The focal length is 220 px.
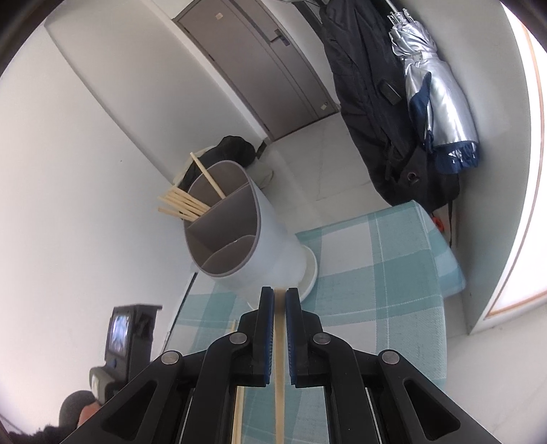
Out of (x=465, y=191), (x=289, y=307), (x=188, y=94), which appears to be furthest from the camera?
(x=188, y=94)

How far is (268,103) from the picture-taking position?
7.222 feet

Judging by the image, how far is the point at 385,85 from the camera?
23.1 cm

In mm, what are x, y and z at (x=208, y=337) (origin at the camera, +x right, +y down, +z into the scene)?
(-106, 183, 311)

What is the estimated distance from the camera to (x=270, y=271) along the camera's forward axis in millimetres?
229

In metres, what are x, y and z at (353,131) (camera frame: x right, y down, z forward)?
(0.128, -0.150, 0.326)

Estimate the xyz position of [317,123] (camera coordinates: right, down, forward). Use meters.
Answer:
(0.449, -1.049, 2.149)

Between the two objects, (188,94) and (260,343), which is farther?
(188,94)

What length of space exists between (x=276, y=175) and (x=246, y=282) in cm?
154.5

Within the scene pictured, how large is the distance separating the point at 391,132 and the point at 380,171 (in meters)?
0.085

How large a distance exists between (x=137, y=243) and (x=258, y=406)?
1078mm

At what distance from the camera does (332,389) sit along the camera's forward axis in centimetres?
4.9

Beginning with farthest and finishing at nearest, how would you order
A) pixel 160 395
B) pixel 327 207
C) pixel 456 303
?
pixel 327 207 > pixel 456 303 > pixel 160 395

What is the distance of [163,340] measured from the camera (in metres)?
0.936

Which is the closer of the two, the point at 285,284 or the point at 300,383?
the point at 300,383

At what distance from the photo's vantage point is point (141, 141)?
3.819 feet

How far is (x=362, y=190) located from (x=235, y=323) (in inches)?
35.92

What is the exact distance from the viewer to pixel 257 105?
2.237 m

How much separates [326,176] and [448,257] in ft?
3.399

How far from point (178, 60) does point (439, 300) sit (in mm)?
2447

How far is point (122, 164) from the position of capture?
1.014 m

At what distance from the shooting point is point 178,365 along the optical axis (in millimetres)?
59

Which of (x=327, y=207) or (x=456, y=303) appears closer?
(x=456, y=303)
